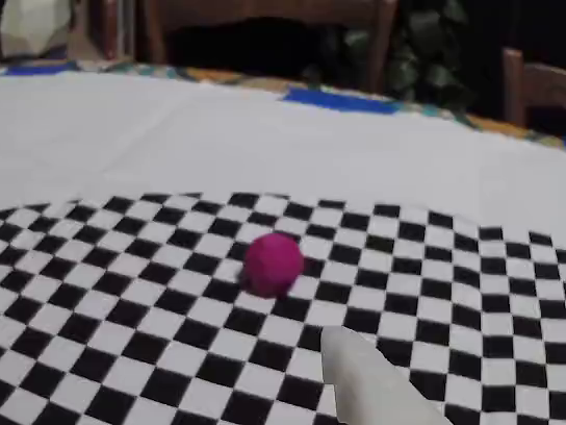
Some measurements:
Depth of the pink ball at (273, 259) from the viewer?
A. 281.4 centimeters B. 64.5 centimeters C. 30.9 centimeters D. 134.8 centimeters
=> C.
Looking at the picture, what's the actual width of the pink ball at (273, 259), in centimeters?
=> 3.2 centimeters
